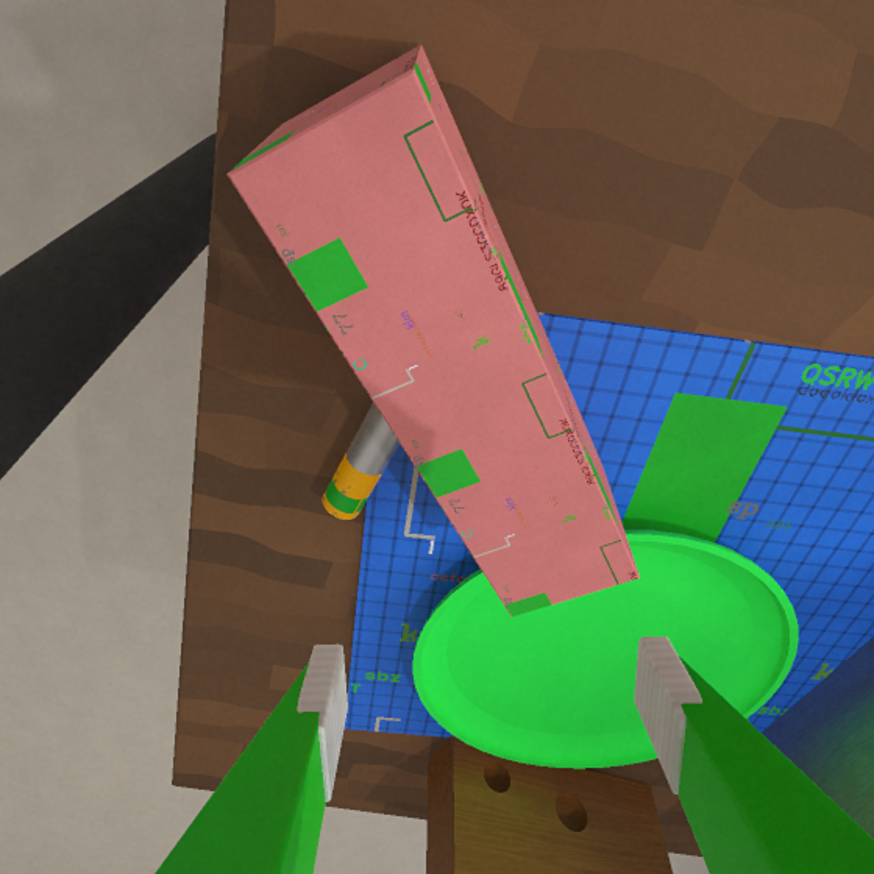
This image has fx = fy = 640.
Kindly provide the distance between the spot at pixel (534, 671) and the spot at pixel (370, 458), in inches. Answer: 8.5
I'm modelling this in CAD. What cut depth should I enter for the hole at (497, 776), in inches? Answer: 0.5
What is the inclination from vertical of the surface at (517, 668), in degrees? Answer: 90
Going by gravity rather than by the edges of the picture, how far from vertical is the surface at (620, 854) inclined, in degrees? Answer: 0
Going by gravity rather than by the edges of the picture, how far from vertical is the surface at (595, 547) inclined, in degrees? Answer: 90
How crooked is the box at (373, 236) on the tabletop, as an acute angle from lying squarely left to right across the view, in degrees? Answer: 64
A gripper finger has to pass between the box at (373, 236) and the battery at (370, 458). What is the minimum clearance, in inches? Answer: 0.4
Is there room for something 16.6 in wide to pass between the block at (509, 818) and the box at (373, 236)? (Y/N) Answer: N
